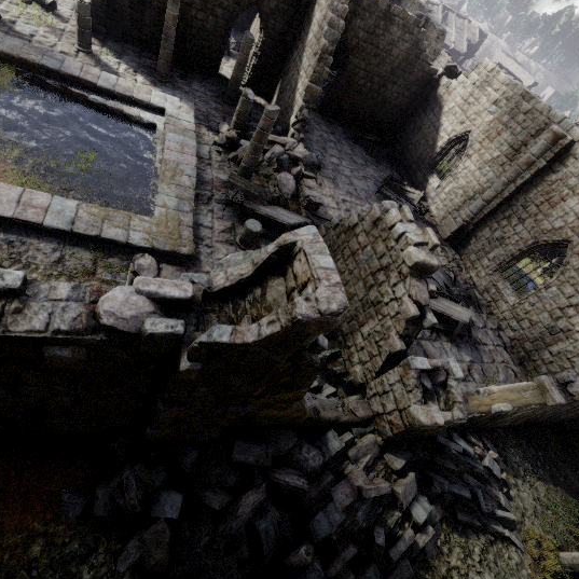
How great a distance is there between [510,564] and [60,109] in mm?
20107

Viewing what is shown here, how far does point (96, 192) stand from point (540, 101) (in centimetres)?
1920

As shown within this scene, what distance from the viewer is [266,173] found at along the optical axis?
15188 mm

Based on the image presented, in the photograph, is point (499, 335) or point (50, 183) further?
point (499, 335)

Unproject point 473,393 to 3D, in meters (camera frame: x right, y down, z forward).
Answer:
(5.38, 3.03, 10.55)

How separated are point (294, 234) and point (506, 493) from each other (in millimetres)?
11057

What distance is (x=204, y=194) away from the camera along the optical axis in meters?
12.7

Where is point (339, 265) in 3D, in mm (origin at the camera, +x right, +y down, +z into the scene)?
(1634, -811, 11704)

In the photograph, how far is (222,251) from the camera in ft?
37.7

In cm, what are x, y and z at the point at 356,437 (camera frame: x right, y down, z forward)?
(156, 351, 844)

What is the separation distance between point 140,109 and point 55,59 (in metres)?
3.47

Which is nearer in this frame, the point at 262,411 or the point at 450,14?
the point at 262,411

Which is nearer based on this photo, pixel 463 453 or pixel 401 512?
pixel 401 512

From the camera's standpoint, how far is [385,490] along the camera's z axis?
25.6ft

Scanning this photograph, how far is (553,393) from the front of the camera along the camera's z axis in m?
10.6

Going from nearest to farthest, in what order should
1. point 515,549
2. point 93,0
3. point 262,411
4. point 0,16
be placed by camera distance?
point 262,411, point 515,549, point 0,16, point 93,0

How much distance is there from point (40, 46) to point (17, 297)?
53.7 feet

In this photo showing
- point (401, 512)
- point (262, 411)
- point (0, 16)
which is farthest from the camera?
point (0, 16)

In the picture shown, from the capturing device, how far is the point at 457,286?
1693 centimetres

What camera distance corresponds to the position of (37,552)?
5342 mm

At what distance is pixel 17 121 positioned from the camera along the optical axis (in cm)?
1118

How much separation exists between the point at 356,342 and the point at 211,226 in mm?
6226

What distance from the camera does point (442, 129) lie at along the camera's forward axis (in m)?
20.9
